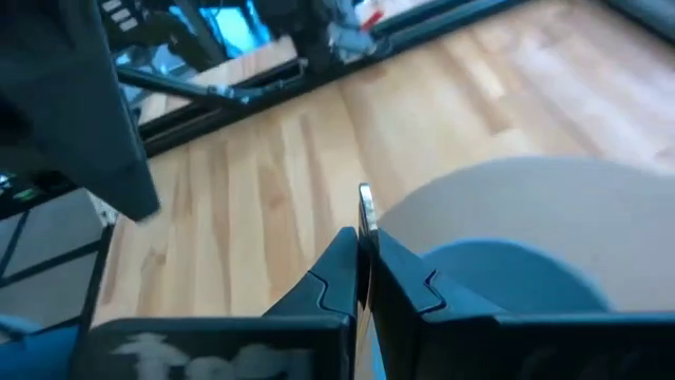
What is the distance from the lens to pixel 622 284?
265mm

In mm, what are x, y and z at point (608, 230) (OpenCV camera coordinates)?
(233, 37, 290)

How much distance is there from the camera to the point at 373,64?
513 millimetres

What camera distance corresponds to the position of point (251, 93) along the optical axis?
0.521 metres

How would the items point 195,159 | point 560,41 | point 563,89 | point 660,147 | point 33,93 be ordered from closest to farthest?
point 33,93 → point 660,147 → point 563,89 → point 560,41 → point 195,159

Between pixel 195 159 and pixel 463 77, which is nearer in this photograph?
pixel 463 77

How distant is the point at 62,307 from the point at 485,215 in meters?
0.518

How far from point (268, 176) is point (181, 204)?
0.131 metres

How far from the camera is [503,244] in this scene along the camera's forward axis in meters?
0.240

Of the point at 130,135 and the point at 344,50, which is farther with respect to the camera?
the point at 344,50

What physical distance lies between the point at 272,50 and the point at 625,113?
513 mm

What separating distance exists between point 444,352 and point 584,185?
13.51 inches

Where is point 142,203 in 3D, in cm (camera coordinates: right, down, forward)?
(-7.8, 0.6, 13.7)

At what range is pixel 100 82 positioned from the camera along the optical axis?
0.103 m

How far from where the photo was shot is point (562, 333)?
0.112 ft

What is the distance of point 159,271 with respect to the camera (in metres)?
0.417

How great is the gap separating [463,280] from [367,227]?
0.625ft

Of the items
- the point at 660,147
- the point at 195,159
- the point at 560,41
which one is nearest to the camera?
the point at 660,147

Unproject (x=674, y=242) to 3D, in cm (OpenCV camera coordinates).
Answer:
(26.9, 4.4, 27.0)

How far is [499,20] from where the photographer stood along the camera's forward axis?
0.482 metres

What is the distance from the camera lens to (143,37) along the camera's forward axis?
1.489 m

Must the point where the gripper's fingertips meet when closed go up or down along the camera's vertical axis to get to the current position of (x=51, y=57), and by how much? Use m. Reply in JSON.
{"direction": "up", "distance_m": 0.056}

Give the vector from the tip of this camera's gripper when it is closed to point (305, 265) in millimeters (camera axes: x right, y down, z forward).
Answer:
(-43, 64, 253)

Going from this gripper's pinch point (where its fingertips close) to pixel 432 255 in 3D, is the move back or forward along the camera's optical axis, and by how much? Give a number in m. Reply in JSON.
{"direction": "forward", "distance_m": 0.143}

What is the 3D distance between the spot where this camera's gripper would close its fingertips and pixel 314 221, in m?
0.283

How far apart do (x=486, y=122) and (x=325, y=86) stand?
242 millimetres

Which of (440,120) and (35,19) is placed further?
(440,120)
